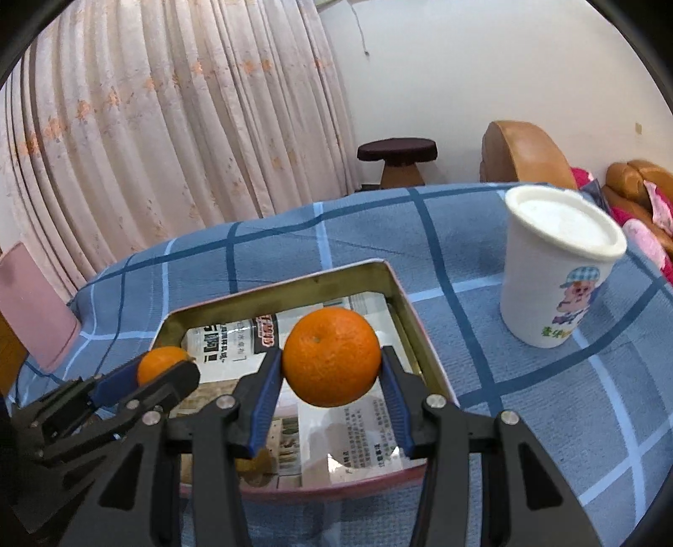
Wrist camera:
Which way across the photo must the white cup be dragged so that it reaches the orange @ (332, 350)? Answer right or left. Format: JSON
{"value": "left"}
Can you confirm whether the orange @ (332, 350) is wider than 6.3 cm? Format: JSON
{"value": false}
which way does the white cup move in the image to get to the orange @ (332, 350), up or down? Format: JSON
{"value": "down"}
